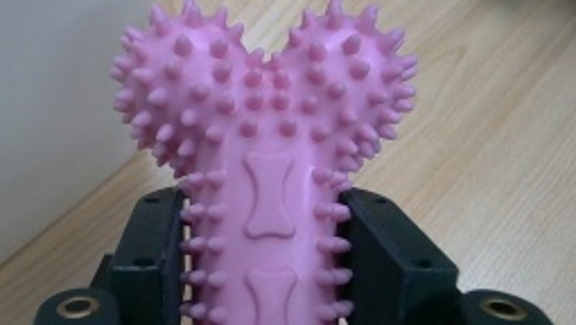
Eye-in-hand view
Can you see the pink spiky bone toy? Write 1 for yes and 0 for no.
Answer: 1
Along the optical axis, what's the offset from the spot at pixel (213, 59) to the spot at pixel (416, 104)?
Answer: ~18.9 cm
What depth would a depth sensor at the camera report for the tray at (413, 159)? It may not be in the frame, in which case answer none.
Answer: none
